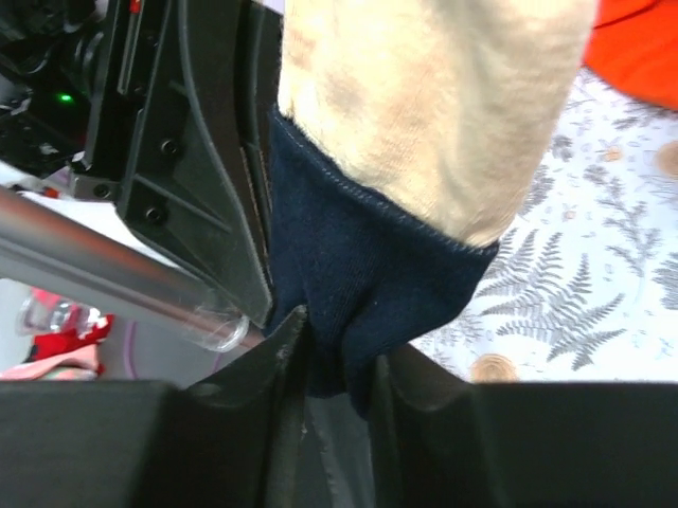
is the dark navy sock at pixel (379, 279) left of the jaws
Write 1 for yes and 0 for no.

0

